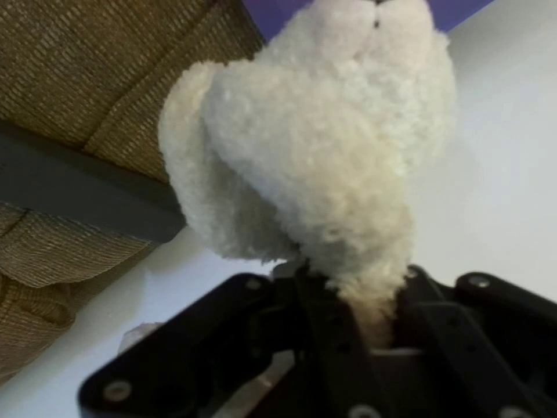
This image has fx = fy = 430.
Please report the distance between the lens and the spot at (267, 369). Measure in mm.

123 millimetres

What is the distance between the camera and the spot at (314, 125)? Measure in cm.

10.8 centimetres

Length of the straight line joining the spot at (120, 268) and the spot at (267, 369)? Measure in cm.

35.3 centimetres

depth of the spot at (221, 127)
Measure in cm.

11.3 centimetres

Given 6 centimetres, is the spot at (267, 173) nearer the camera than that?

nope

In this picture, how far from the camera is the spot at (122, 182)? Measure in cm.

26.4 centimetres

